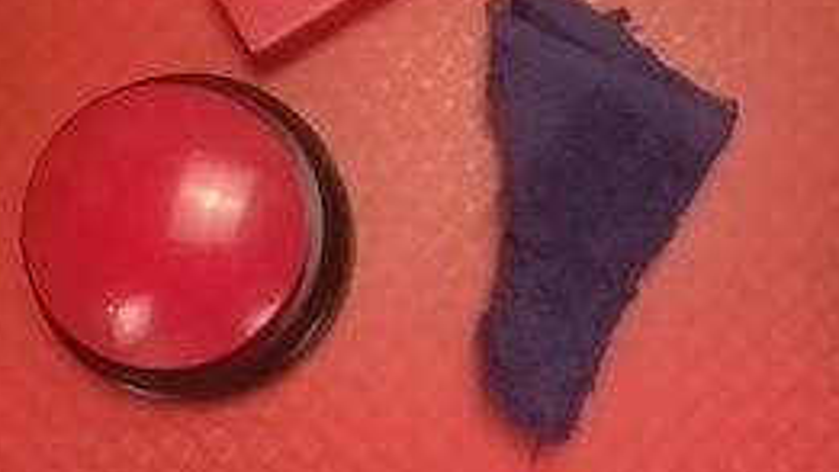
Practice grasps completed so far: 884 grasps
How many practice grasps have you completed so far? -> I have completed 884 practice grasps so far.
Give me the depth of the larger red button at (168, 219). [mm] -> 252 mm
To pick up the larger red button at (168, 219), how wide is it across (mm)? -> 73 mm
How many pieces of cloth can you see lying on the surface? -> Just one
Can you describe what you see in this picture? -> A shiny red dome on a black base and a folded, fuzzy dark blue-purple cloth lie on a reddish surface, with part of a red object showing at the top edge.
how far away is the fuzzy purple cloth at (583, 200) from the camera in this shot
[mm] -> 276 mm
